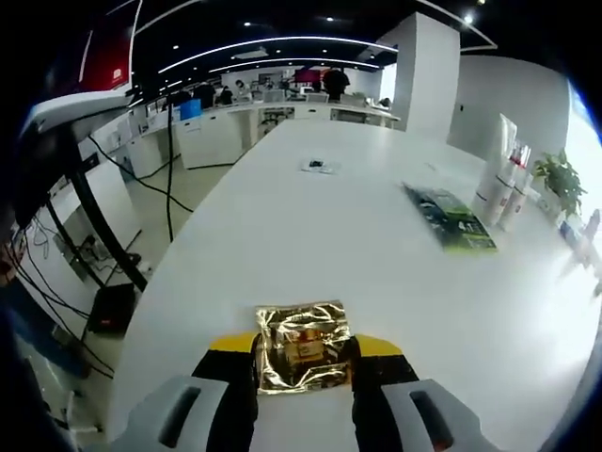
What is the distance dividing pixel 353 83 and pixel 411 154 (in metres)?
5.553

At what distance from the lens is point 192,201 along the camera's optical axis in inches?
65.07

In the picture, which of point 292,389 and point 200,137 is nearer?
point 292,389

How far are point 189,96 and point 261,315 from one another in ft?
16.641

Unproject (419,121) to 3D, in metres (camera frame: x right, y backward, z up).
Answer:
(1.429, -1.901, 1.600)

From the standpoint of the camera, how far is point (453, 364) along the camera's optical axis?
0.101 metres

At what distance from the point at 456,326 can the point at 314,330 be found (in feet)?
0.403

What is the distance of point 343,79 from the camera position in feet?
9.224

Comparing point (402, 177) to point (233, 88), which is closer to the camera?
point (402, 177)

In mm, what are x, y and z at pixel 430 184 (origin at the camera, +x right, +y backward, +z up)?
(241, -325, 122)

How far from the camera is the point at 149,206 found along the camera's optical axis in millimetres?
1656

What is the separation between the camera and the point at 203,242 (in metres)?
0.193

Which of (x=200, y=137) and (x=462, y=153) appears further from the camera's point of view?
(x=200, y=137)

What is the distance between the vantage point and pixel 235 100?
3757mm

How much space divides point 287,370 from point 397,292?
10.7 cm

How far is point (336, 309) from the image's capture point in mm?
137

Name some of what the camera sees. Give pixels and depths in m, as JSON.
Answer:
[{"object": "small gold-foil packet", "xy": [303, 347], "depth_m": 0.116}, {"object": "white table", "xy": [309, 234], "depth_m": 0.204}]

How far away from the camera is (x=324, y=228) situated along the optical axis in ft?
0.694
